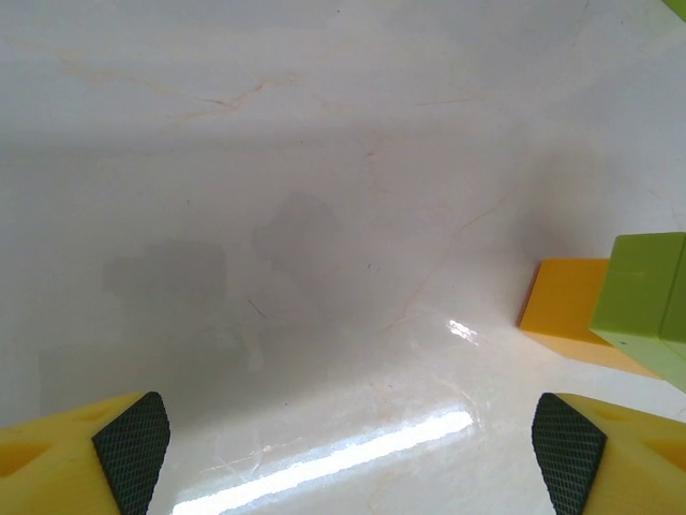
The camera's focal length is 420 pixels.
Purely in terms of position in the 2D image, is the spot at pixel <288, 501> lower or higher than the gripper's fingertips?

The spot at pixel <288, 501> is lower in the 2D image.

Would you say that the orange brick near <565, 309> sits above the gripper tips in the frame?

Yes.

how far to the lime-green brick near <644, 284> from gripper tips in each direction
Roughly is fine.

The fingertips need to go 79 mm to the right, 17 mm up and 29 mm forward.

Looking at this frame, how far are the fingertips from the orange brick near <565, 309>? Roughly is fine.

The fingertips are 96 mm from the orange brick near <565, 309>.

